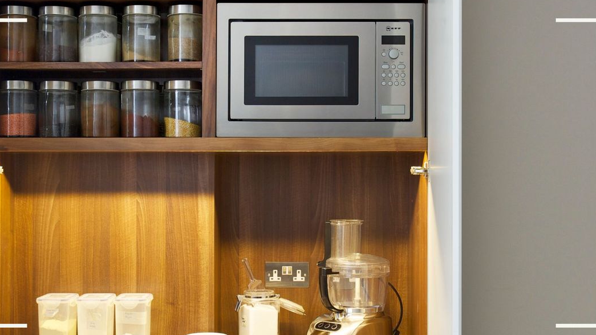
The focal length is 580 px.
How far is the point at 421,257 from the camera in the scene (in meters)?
1.67

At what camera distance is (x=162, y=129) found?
1694 millimetres

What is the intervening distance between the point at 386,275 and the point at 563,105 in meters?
0.74

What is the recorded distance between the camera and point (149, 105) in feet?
5.51

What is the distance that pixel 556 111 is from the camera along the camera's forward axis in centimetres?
178

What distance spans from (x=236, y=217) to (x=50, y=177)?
0.60 m

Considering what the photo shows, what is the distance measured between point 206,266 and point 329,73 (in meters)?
0.69

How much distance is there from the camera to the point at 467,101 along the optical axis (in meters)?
1.84

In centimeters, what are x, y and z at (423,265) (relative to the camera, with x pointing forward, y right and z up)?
(164, 35, -28)

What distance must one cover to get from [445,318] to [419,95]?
0.62m

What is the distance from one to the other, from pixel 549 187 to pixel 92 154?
142 cm

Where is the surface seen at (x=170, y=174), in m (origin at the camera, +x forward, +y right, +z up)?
(1.78, -0.39, -0.02)

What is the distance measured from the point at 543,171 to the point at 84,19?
1447mm

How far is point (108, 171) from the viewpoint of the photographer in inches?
71.0

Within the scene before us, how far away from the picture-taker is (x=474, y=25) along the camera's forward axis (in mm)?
1970

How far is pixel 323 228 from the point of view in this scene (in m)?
1.93

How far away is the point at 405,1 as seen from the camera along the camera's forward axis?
1676 millimetres

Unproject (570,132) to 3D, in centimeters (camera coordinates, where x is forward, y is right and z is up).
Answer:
(182, 84, 11)
